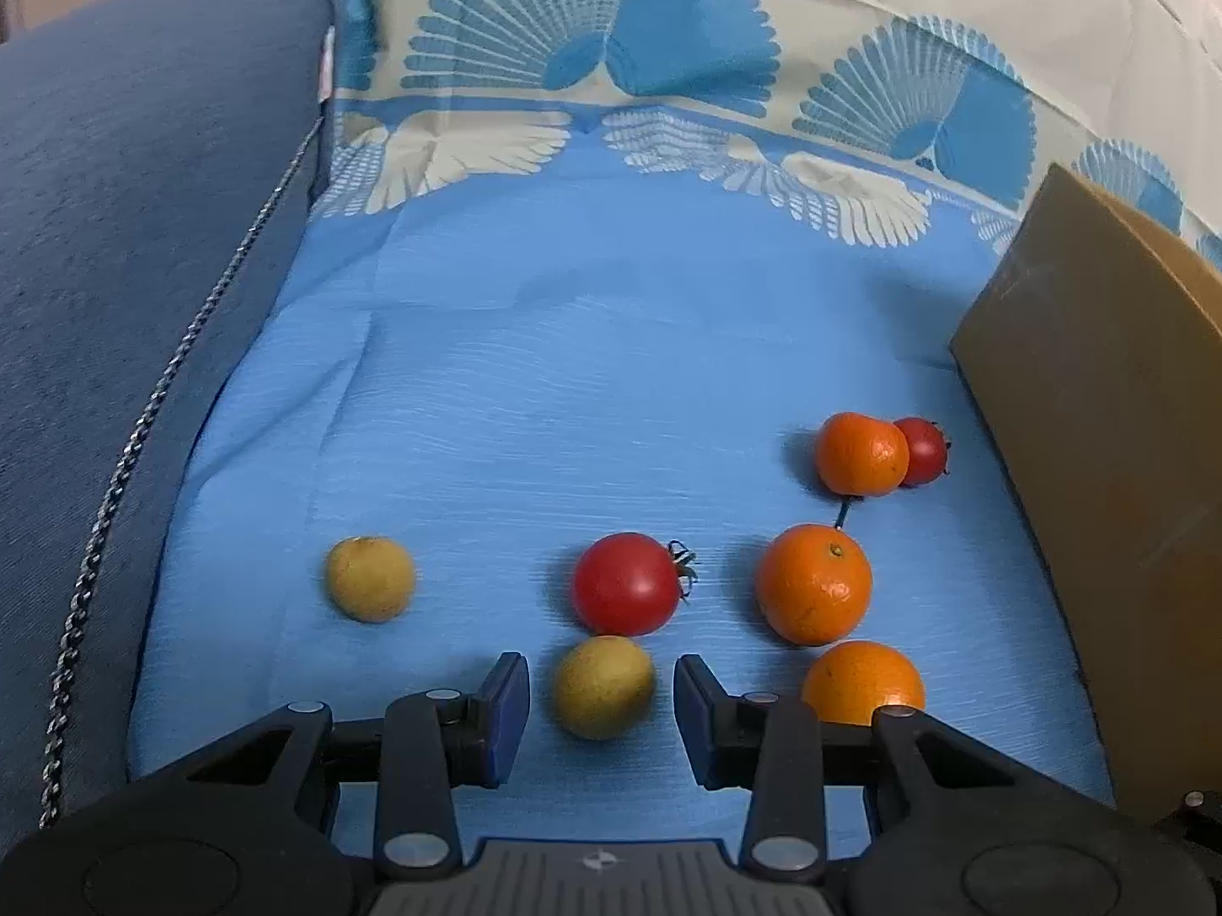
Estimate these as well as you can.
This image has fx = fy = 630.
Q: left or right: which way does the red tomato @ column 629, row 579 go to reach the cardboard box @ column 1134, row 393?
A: Right
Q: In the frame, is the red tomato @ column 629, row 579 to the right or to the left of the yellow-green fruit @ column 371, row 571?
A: Right
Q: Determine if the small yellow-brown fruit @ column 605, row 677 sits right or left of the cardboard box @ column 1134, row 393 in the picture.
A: Left
